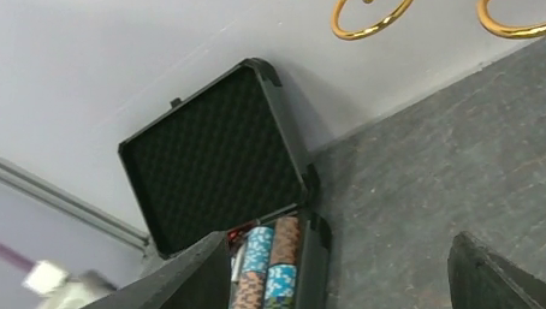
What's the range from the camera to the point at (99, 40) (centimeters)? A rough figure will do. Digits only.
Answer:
78
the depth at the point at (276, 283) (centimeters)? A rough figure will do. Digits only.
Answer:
62
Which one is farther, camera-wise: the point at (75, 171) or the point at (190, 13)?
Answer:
point at (75, 171)
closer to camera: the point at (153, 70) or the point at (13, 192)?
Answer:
point at (153, 70)
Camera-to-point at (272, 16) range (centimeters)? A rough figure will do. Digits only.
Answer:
70
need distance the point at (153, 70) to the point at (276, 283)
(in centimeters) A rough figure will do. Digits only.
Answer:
38
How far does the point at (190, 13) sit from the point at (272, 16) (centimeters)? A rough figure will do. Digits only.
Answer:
11
